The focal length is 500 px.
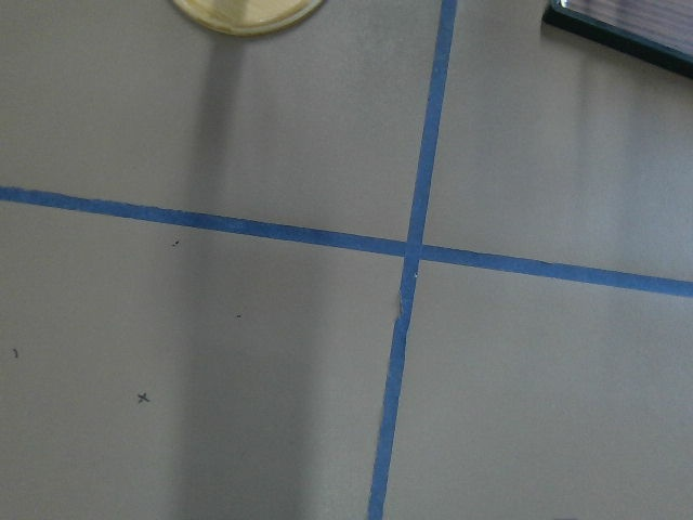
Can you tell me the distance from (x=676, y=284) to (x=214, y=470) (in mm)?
334

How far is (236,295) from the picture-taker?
13.39 inches

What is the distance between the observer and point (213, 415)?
339mm

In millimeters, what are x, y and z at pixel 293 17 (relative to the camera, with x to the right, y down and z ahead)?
(-36, -161, 335)

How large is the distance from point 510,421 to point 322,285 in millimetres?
155

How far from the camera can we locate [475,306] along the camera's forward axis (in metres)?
0.34

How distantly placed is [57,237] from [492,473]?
335 mm

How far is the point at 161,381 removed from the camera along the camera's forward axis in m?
0.34

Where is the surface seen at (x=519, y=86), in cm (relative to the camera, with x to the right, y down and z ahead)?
(11.5, -11.6, 33.7)

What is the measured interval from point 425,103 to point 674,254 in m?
0.19

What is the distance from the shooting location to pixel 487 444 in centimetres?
33.4

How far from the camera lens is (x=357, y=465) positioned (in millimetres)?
336

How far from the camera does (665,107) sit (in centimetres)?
33.5

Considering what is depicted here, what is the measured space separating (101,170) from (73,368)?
0.14 m

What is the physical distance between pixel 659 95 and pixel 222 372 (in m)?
0.35

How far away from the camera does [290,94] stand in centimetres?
34.1

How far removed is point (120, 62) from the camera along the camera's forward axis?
0.34 m

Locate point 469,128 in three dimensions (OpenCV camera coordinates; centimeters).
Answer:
(8.2, -8.8, 33.8)
